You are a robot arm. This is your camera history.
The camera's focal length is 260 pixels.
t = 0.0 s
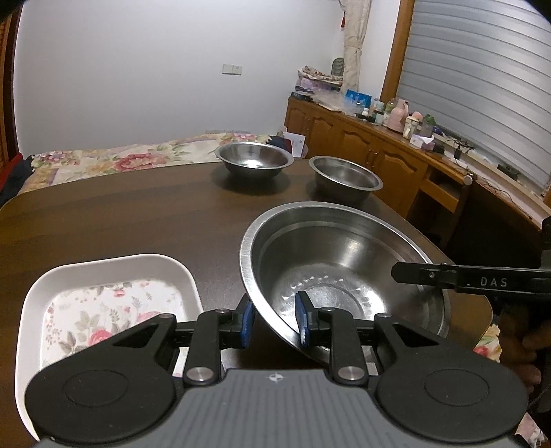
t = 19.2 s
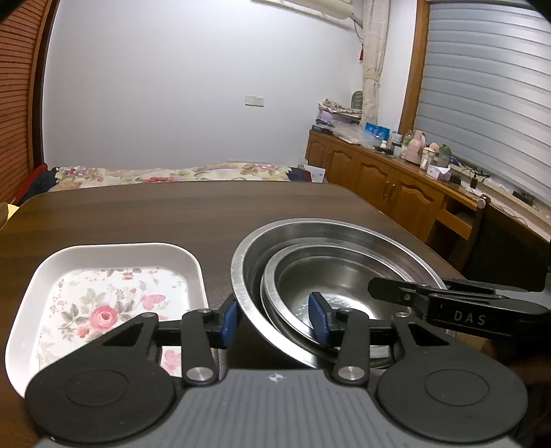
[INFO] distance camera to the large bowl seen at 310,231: 23.2cm
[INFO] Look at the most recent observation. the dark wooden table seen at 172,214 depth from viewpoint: 34.3cm
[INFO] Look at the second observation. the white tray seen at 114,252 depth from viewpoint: 19.4cm
